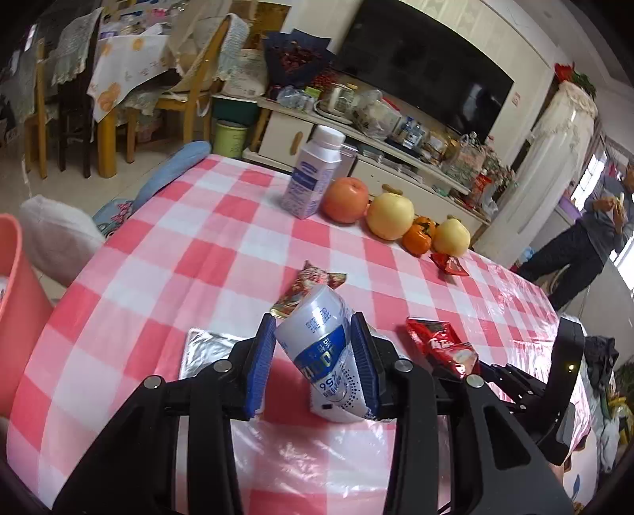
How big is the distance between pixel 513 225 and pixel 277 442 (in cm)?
195.7

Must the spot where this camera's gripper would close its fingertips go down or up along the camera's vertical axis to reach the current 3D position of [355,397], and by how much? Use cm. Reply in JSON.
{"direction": "down", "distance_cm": 3.8}

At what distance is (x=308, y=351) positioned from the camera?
107mm

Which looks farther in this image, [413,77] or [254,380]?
[413,77]

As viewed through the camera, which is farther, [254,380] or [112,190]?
[112,190]

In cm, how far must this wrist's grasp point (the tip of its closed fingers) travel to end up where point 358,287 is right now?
16.9

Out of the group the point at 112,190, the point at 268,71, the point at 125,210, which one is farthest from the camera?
the point at 268,71

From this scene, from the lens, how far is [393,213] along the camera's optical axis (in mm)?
363

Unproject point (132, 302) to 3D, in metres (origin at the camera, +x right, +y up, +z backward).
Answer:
(-0.161, -0.039, -0.170)

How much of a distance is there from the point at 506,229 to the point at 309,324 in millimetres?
1937

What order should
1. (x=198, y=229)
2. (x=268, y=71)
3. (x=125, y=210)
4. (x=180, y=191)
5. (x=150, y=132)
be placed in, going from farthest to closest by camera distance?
(x=150, y=132)
(x=268, y=71)
(x=125, y=210)
(x=180, y=191)
(x=198, y=229)

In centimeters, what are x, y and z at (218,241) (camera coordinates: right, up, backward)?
(-10.8, 1.9, -26.4)

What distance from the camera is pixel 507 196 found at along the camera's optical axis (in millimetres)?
1379

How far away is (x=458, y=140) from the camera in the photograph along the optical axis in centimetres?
134.5

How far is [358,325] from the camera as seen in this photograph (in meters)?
0.105

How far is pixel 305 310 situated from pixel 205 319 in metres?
0.122

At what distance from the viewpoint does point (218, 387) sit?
0.064 meters

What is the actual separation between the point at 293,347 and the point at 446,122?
1.801 m

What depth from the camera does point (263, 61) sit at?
107.3 cm

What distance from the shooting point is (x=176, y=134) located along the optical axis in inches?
55.70

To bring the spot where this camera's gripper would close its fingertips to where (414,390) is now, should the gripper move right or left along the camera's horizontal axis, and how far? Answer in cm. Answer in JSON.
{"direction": "right", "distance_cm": 3.1}

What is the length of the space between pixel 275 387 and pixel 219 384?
0.122 m

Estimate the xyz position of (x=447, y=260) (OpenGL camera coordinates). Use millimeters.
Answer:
(235, -4, -378)

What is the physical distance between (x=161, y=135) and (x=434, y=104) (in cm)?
192.6

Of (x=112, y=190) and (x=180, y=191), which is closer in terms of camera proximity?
(x=180, y=191)

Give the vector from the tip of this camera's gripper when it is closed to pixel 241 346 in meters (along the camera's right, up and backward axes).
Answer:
(-0.029, -0.001, 0.040)

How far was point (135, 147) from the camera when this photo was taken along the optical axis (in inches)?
46.19
